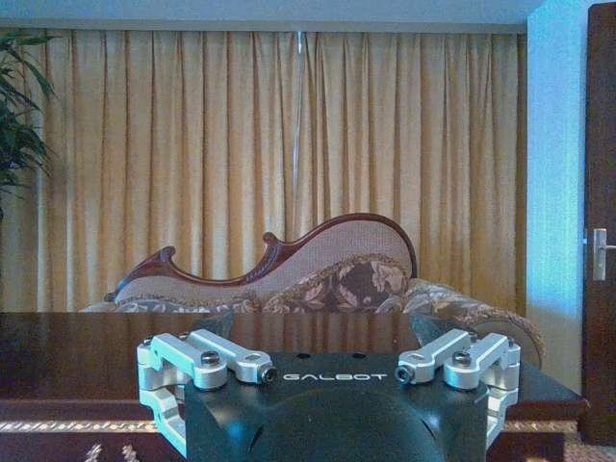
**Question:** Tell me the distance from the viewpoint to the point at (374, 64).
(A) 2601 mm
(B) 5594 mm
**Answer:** A

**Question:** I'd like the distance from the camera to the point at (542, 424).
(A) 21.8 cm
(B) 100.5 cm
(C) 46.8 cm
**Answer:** C

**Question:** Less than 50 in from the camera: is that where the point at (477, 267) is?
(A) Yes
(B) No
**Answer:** B

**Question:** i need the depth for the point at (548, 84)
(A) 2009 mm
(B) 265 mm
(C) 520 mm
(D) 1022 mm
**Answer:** A

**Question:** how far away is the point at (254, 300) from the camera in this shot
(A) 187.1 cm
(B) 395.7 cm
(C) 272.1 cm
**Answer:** A

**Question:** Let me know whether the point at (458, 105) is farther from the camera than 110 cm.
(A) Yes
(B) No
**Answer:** A

